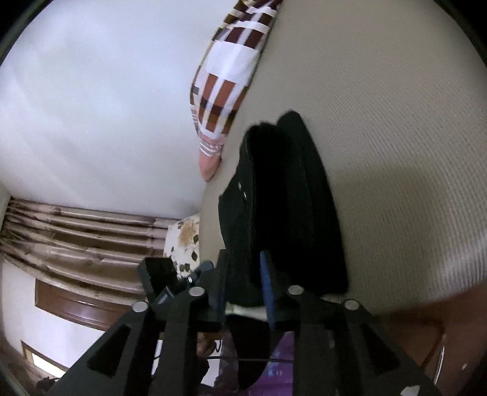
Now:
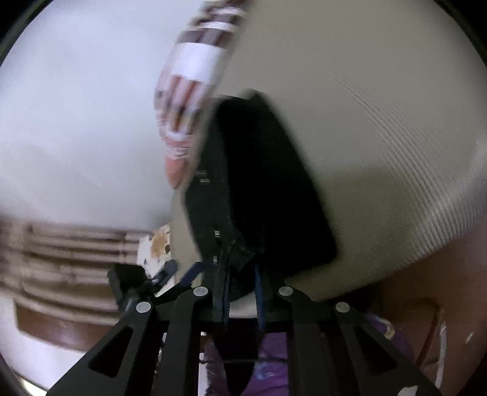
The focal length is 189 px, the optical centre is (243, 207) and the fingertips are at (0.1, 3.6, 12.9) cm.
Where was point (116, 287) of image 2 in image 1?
[145, 279]
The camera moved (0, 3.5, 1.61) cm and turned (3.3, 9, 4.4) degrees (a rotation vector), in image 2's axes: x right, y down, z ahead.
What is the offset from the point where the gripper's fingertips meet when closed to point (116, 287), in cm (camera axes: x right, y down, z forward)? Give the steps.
Same point in image 1: (145, 279)
Lens distortion: too large to triangulate
Estimated depth ≈ 24.5 cm
Right of the camera ≈ -21.6 cm
Down from the camera ≈ 13.6 cm
Offset = (right, down, depth) - fingertips = (-21.6, 13.6, 24.5) - (0.1, 3.6, 12.9) = (-21.7, 10.0, 11.6) cm
Between the fingers? no
